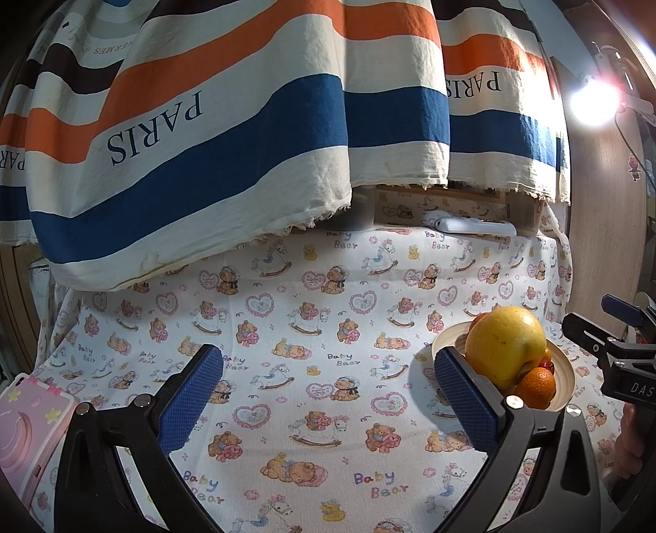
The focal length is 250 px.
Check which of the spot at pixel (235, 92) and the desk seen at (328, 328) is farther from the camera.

The desk seen at (328, 328)

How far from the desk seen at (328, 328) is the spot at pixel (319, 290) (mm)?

Around 54 mm

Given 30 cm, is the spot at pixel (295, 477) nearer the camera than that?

Yep

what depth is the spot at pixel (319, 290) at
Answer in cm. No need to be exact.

Around 31 cm

